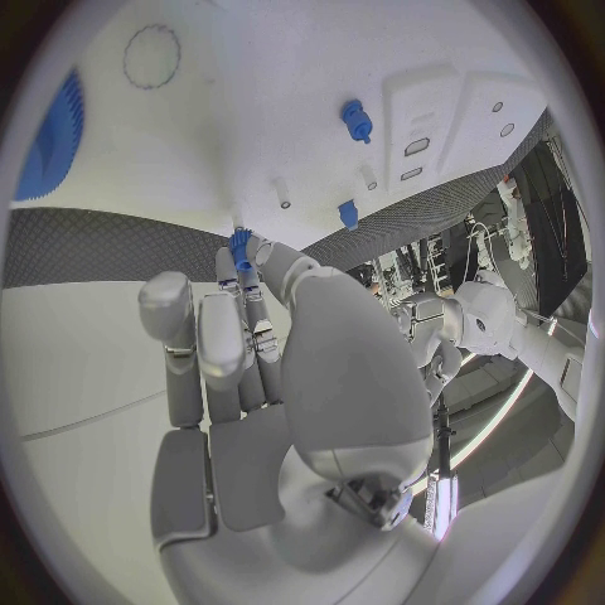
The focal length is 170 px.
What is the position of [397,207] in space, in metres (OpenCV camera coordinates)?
(0.156, -0.118, 0.221)

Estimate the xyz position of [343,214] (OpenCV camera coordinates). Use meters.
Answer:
(0.053, -0.079, 0.179)

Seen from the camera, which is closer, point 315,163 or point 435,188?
point 315,163

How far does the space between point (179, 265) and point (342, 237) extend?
255 mm

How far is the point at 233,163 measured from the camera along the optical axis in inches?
3.54

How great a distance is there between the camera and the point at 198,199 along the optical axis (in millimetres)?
106

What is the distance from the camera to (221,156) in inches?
3.22

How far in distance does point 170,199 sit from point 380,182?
0.619 ft

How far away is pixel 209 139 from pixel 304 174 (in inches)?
2.96

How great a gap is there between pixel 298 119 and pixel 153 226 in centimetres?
13.1

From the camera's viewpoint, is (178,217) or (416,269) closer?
(178,217)

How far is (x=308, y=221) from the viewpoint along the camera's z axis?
0.196 metres

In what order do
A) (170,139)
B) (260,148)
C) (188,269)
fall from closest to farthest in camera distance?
(170,139) < (260,148) < (188,269)

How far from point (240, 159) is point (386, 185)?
150 millimetres

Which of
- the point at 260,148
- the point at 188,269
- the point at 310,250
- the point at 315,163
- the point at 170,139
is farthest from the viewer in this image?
the point at 310,250

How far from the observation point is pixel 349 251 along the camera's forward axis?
1.264 feet

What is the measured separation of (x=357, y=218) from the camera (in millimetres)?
177

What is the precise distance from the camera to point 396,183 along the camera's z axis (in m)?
0.146

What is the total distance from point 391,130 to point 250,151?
9.6cm

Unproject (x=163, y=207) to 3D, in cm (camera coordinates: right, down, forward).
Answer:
(-9.7, -5.5, 9.4)

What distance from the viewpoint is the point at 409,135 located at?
0.281 ft

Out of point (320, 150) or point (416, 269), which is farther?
point (416, 269)

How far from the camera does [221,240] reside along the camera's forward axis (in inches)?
6.92
